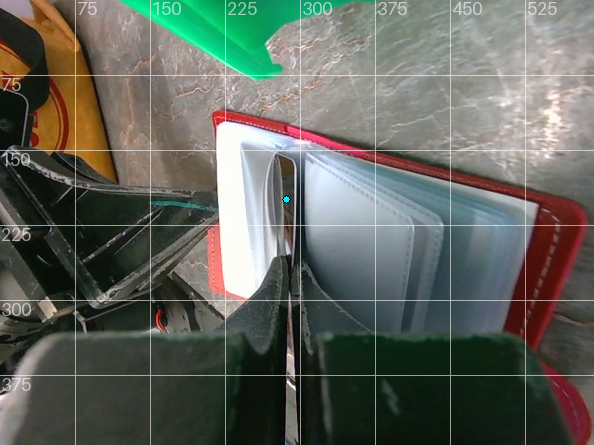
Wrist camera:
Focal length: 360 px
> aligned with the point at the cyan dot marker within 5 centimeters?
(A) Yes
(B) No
(A)
